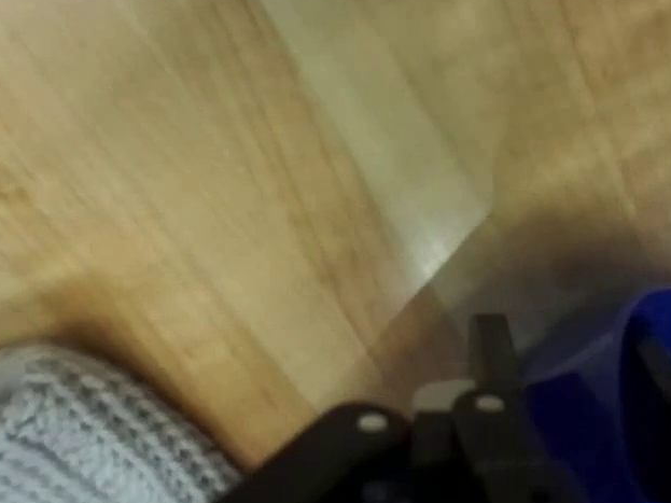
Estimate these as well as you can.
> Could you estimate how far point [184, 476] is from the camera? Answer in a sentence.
The depth of point [184, 476] is 22.8 centimetres.
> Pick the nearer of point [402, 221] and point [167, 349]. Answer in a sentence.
Measured from the camera, the closer of point [402, 221] and point [167, 349] is point [402, 221].
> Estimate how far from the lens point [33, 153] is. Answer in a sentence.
From where the picture was taken, point [33, 153] is about 20.4 centimetres away.
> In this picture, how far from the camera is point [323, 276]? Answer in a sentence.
The distance from the camera to point [323, 276] comes out to 20.8 centimetres.
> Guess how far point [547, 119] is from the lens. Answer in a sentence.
Relative to the camera, point [547, 119] sits at a depth of 16.7 centimetres.
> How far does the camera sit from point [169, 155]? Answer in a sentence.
The distance between the lens and point [169, 155] is 19.6 centimetres.
